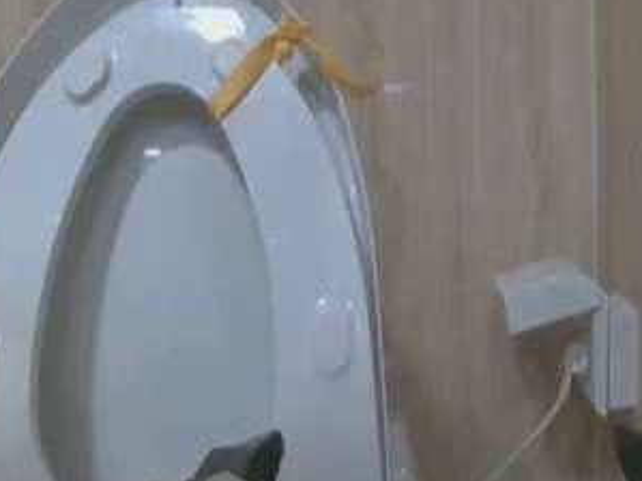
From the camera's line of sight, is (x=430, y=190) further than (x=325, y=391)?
Yes

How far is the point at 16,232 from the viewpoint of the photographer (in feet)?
2.039

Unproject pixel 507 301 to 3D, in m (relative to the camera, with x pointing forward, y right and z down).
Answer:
(0.797, 0.218, 0.052)

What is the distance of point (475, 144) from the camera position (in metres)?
0.911

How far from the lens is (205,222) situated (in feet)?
2.133

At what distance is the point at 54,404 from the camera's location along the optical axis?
624 mm

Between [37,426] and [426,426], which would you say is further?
[426,426]

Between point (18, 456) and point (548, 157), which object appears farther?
point (548, 157)

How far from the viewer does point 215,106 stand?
0.612 meters

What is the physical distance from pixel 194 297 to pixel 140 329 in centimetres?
5.2

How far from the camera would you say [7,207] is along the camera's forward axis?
62.6 centimetres

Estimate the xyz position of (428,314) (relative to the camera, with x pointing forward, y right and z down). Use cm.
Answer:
(93.8, 14.6, 7.4)

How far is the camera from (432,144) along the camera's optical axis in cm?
91.7

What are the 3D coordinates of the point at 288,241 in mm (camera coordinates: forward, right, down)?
(604, -26, 0)

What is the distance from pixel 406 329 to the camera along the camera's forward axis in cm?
94.4

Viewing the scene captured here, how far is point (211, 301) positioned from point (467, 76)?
0.435 m

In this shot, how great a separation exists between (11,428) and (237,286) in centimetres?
19.5

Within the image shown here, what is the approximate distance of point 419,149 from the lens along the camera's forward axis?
0.920 m

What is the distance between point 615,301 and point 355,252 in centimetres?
38.5

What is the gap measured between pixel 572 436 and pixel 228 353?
0.515 m

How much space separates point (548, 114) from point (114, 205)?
0.551 metres
